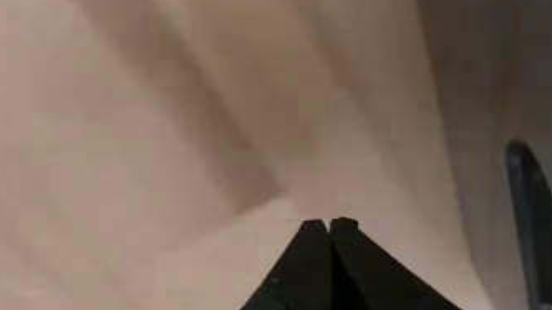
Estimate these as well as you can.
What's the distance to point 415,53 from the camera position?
approximately 12.3 centimeters
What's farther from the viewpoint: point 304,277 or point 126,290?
point 126,290
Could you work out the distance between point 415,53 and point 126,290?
approximately 9.5 centimeters
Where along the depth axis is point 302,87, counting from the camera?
approximately 12.4 centimeters
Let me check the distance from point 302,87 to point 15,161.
approximately 6.9 centimeters
